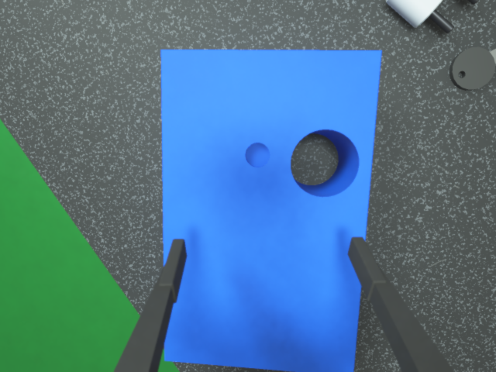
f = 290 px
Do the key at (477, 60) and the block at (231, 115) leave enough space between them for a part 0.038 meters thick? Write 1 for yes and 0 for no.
1
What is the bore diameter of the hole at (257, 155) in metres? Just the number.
0.012
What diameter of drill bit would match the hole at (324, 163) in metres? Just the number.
0.033
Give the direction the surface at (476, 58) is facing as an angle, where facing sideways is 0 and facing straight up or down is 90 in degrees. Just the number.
90
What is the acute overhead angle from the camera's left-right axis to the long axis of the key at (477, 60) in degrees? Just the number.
44
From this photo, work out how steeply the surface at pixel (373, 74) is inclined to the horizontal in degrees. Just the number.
0
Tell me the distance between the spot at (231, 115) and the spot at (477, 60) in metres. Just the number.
0.146
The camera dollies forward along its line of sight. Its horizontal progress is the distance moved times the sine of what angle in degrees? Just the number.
9
